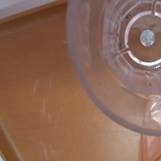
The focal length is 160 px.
Input: What's the front-to-back distance from the spot at pixel 157,60 to the spot at pixel 5,120, relative to the camera? Answer in cm. Answer in a sentence.
Output: It's 6.2cm farther away.
Input: Say the depth of the spot at pixel 13,89. Answer in cm. Answer in a sentence.
Output: It's 19.0cm away.
Input: How far off is the spot at pixel 5,120 from the spot at pixel 13,89? Answer in cm. Tell me briefly.
Output: Roughly 3.4cm.
Input: Depth to the spot at pixel 99,136, please. Answer in cm. Tell me briefly.
Output: About 17.7cm from the camera.
Input: please estimate depth for the spot at pixel 19,54
Answer in cm. Answer in a sentence.
Output: The depth is 17.9cm.
Input: I want to know how far the spot at pixel 40,18 is from the camera. Answer in cm. Answer in a sentence.
Output: That's 16.4cm.
Input: How far off is the spot at pixel 0,8 from whoever took this picture? Answer in cm. Answer in a sentence.
Output: I'd say 17.6cm.
